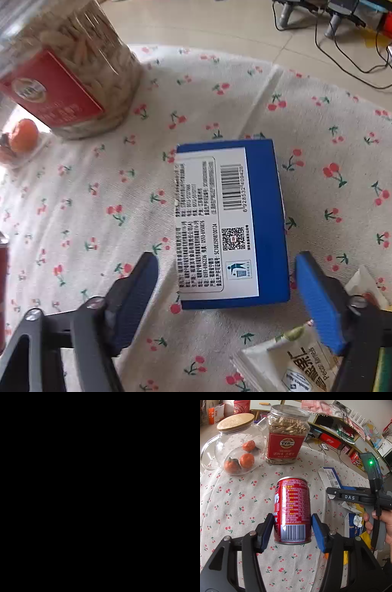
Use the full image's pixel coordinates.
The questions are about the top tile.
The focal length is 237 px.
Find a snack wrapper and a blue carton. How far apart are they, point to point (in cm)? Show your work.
Snack wrapper: at (295, 373), depth: about 9.8 cm
Blue carton: at (238, 220), depth: about 11.7 cm
Offset in the image plane: about 9.0 cm
Depth offset = 11.7 - 9.8 = 1.9 cm
Total distance = sqrt(offset in the image plane^2 + depth offset^2) = sqrt(9.0^2 + 1.9^2) = 9.2 cm
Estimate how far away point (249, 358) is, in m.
0.11
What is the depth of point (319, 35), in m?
0.61
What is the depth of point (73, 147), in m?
0.18
